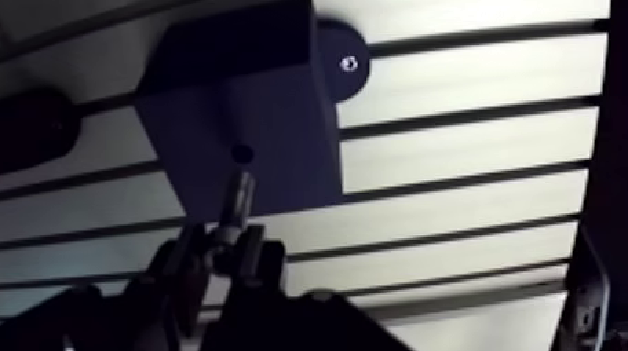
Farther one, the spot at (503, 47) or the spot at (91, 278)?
spot at (91, 278)
